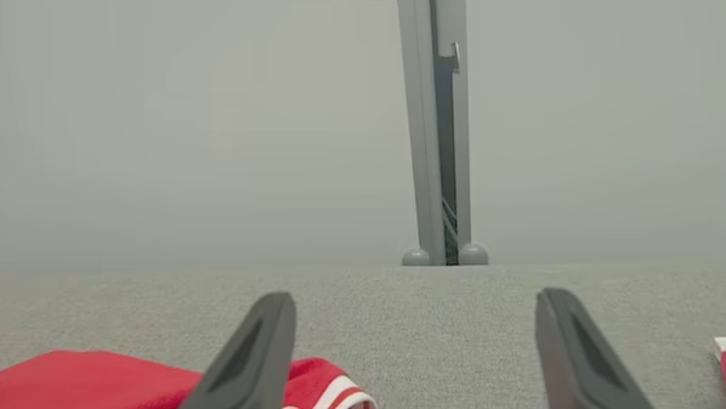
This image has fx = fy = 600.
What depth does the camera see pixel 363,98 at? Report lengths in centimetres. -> 74.3
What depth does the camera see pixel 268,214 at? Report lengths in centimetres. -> 81.8
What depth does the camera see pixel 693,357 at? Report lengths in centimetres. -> 34.5
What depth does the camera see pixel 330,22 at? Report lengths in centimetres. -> 71.4
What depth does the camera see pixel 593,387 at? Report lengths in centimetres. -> 7.9
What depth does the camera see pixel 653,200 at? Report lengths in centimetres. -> 73.7
